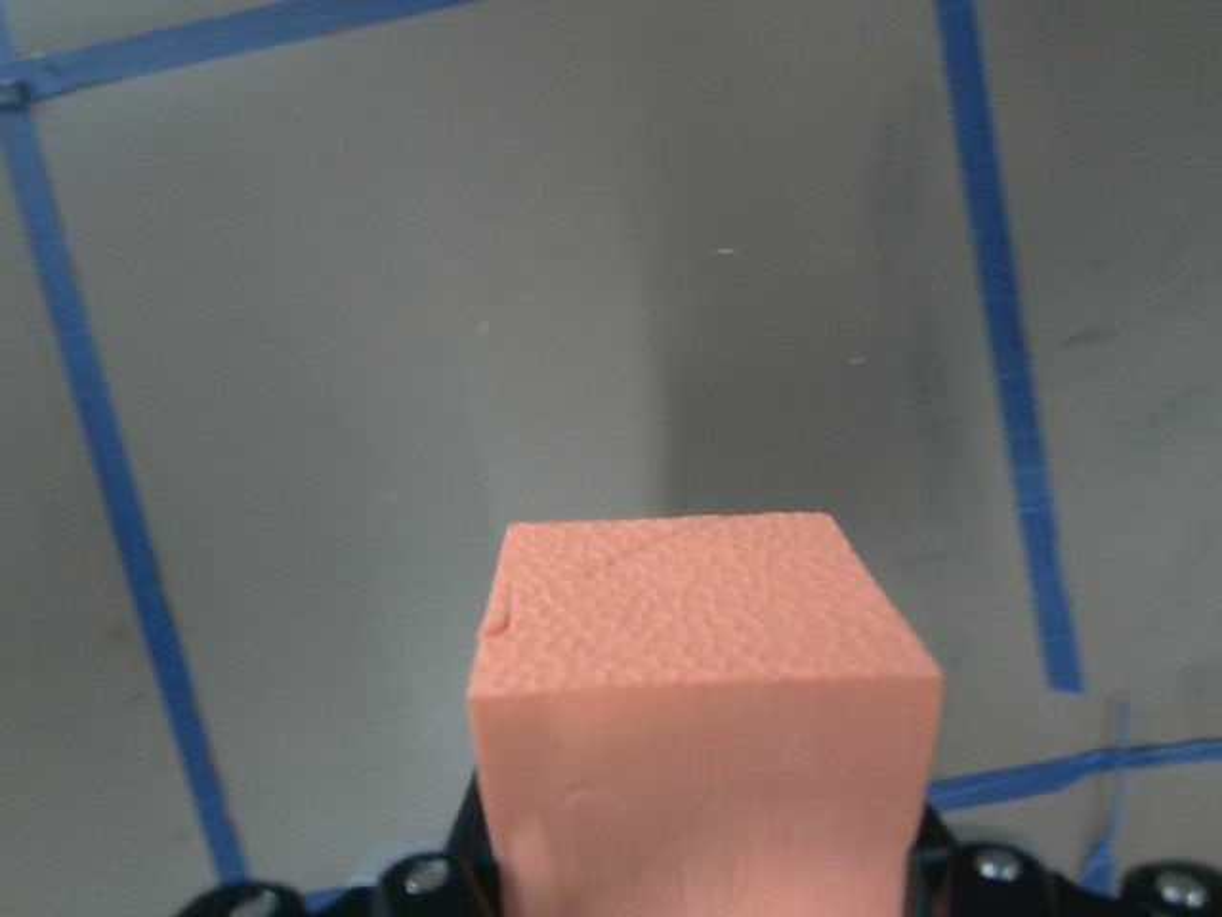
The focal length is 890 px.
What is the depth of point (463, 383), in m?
0.23
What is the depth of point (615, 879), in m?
0.11
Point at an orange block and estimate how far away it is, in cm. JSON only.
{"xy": [707, 702], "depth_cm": 10.1}
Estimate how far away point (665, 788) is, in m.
0.10
